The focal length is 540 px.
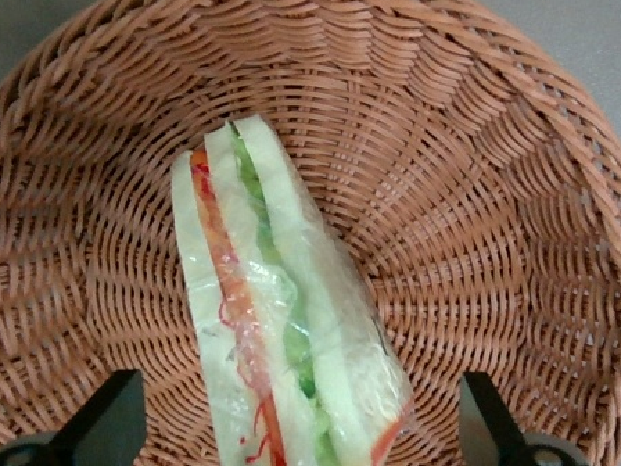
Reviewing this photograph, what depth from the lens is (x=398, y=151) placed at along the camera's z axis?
237 millimetres

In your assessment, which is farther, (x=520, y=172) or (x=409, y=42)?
(x=520, y=172)

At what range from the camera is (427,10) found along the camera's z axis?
17.9 centimetres

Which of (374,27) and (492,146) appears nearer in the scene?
(374,27)

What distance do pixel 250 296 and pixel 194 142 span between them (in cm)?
9.3

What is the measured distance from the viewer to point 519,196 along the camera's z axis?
23.3cm

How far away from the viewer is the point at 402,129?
0.23 meters

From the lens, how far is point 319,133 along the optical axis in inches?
9.40

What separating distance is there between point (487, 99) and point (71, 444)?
0.17 m

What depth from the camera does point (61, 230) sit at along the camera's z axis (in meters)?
0.26

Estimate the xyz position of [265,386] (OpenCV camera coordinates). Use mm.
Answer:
(-14, 49, 175)

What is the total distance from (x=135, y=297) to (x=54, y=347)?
4.4 cm

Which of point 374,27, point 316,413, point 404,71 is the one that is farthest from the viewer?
point 404,71

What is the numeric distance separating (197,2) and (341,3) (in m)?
0.05

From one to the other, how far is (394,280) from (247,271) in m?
0.09

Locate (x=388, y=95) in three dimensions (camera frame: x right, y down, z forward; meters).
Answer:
(0.034, -0.061, 0.232)

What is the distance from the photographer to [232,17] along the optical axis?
20.1 centimetres

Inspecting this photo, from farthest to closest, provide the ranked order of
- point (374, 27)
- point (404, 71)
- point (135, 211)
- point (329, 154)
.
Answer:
point (135, 211), point (329, 154), point (404, 71), point (374, 27)

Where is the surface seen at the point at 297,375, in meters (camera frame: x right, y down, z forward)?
(-0.004, 0.045, 0.173)

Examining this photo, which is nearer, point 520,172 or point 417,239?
point 520,172

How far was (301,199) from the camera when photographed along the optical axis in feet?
0.67

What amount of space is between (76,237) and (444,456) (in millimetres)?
211

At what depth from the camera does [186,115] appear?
245mm
